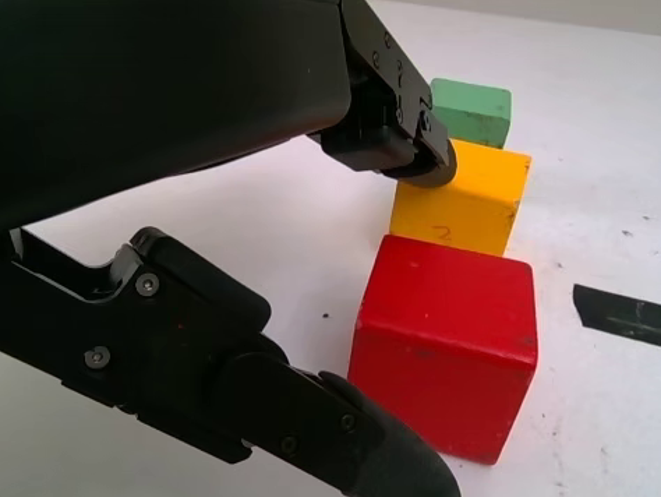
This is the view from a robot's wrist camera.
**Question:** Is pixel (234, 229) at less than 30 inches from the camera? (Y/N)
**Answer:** Y

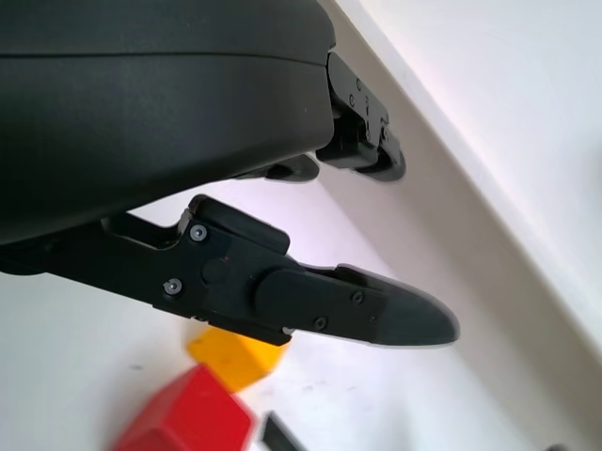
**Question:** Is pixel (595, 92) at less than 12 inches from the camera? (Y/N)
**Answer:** N

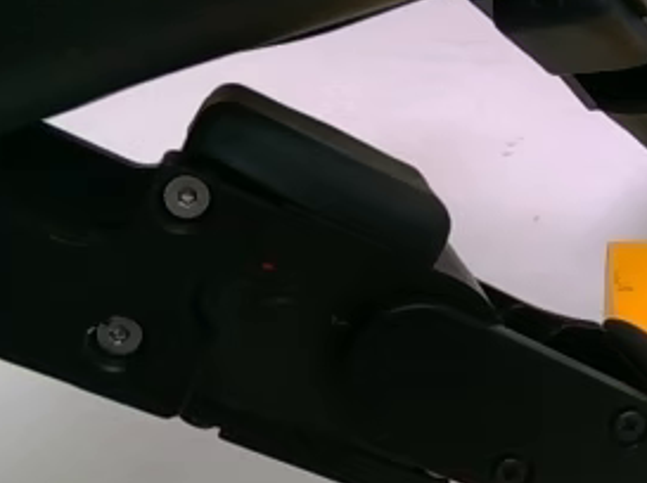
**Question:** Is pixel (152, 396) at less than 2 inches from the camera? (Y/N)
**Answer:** N

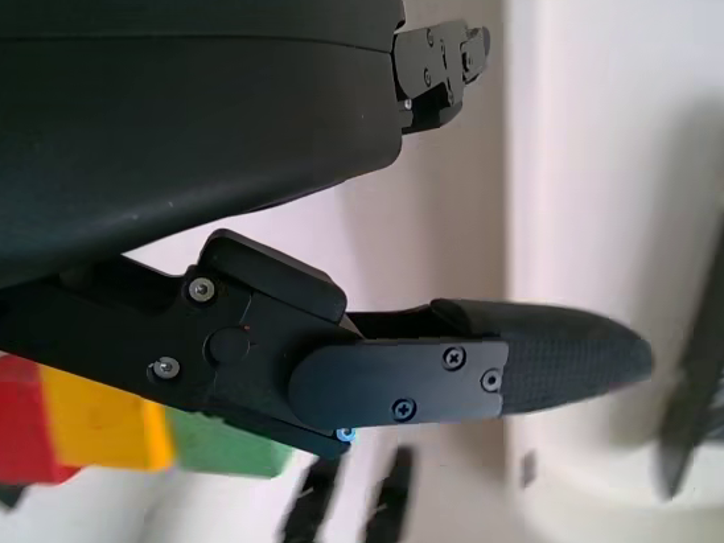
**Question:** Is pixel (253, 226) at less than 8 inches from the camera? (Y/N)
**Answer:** N

